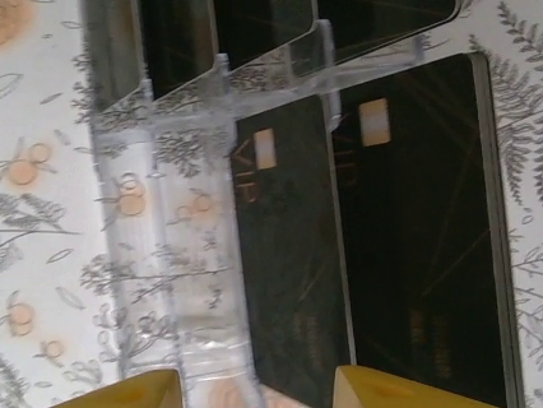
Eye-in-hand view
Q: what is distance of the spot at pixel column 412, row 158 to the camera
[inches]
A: roughly 5 inches
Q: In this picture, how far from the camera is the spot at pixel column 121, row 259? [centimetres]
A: roughly 21 centimetres
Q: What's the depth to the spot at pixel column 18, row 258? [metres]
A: roughly 0.21 metres
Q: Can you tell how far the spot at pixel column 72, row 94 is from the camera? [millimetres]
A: roughly 206 millimetres
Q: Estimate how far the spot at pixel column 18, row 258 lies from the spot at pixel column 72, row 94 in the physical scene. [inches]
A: roughly 3 inches
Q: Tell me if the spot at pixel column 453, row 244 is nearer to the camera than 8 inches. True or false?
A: true
